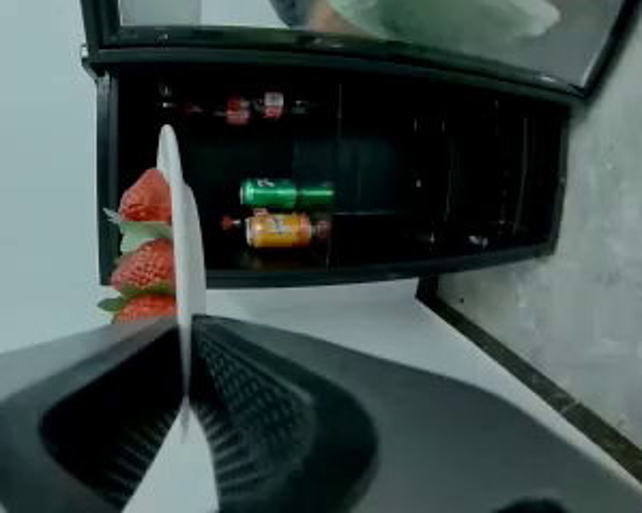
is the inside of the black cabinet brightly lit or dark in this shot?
It's dark, much darker than the pale surfaces around it.
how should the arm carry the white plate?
Keep it level, move slowly
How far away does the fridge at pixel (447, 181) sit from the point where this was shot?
89.7 centimetres.
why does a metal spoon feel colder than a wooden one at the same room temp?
Metal conducts heat away from your hand faster than wood does.
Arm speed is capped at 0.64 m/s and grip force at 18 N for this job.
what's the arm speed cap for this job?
The arm speed is capped at 0.64 m/s.
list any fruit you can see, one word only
Strawberries
